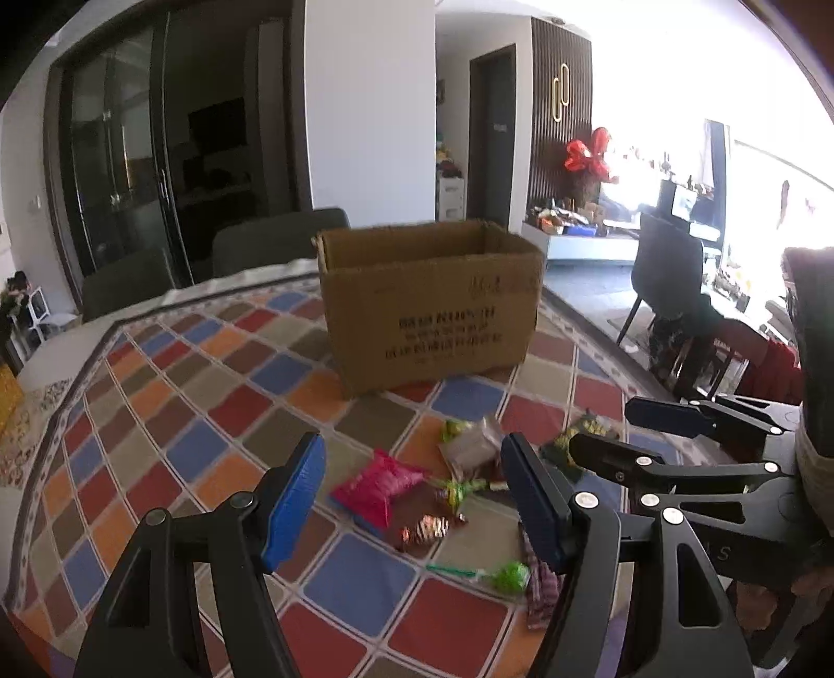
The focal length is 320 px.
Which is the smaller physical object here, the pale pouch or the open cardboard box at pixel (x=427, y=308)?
pale pouch
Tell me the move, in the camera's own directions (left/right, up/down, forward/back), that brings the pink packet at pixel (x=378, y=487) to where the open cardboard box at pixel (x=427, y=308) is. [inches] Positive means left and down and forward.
(-1.6, -5.8, 2.6)
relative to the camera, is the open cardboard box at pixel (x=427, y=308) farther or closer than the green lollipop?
farther
